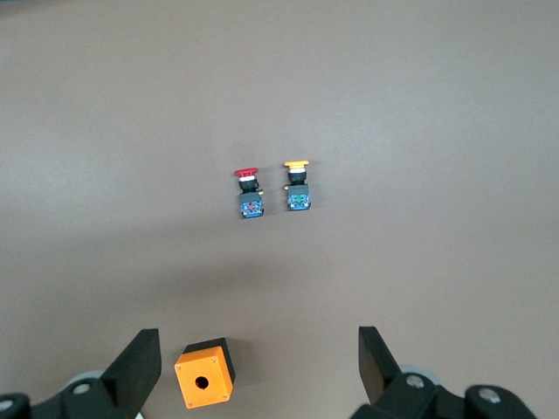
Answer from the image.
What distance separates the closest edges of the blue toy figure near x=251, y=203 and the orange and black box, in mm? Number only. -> 216
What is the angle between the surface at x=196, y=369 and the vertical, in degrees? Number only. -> 88
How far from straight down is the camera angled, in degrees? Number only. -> 7
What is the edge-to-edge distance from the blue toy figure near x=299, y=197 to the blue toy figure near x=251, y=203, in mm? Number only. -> 36
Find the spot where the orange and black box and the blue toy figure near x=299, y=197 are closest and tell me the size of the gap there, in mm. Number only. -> 252
